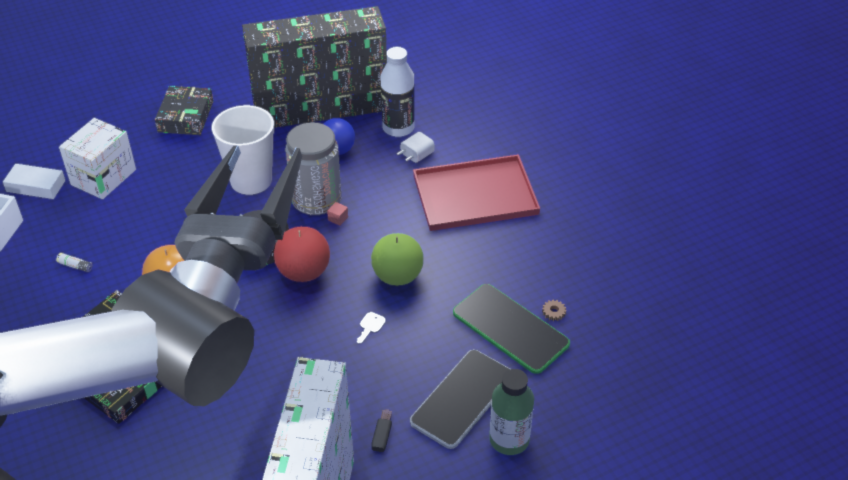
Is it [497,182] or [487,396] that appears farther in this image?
[497,182]

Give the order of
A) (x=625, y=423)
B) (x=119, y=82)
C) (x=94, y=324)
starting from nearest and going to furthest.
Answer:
(x=94, y=324), (x=625, y=423), (x=119, y=82)

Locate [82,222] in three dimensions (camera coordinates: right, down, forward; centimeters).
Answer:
(-50.2, -2.6, 165.4)

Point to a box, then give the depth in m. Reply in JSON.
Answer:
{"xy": [184, 110], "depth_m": 1.788}

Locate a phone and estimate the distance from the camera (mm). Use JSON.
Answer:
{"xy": [459, 399], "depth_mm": 1422}

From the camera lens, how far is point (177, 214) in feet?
5.462

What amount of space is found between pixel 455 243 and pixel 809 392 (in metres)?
0.520

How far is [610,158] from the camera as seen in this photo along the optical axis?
5.737 feet

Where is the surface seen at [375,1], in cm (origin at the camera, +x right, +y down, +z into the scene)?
(-8.8, -43.3, 204.5)

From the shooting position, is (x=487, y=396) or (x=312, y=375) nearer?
(x=312, y=375)

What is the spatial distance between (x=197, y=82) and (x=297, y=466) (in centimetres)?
92.7

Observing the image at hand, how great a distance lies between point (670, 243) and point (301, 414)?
0.678 m

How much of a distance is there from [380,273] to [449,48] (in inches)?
22.33

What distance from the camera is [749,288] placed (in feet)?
5.123

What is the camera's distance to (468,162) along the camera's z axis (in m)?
1.723

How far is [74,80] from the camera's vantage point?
188.7cm

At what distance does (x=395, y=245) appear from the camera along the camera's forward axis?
5.011 ft

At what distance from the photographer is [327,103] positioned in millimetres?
1790

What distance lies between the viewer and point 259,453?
4.517 feet
